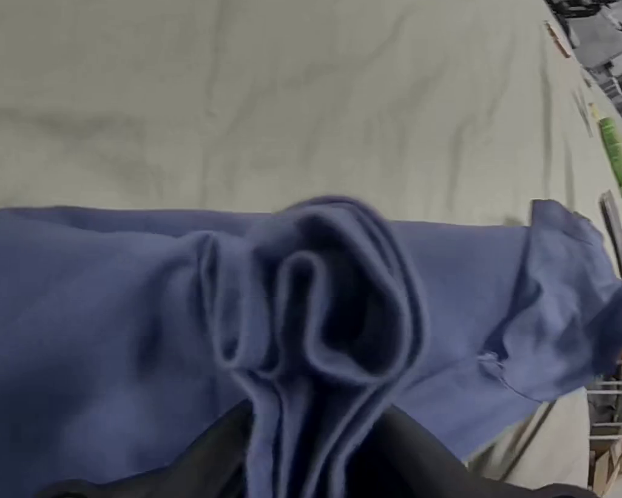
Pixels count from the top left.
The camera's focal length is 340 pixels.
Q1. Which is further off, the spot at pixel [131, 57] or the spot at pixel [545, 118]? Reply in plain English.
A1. Ranking the spot at pixel [131, 57] and the spot at pixel [545, 118] by depth, the farther comes out as the spot at pixel [545, 118].

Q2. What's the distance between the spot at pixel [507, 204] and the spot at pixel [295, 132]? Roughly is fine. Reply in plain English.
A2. The spot at pixel [507, 204] and the spot at pixel [295, 132] sit about 185 mm from each other.

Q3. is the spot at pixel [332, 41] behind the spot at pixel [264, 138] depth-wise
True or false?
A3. true

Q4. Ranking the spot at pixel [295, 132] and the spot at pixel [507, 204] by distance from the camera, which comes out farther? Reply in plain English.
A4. Comparing the spot at pixel [295, 132] with the spot at pixel [507, 204], the object at greater depth is the spot at pixel [507, 204].

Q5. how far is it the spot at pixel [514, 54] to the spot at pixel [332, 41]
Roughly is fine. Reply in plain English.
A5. The spot at pixel [514, 54] and the spot at pixel [332, 41] sit about 327 mm from each other.

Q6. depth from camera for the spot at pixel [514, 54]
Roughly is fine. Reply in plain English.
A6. The spot at pixel [514, 54] appears at a camera distance of 346 mm.

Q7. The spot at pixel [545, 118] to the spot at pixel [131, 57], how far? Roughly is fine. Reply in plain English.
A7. The spot at pixel [131, 57] lies at a distance from the spot at pixel [545, 118] of about 439 mm.

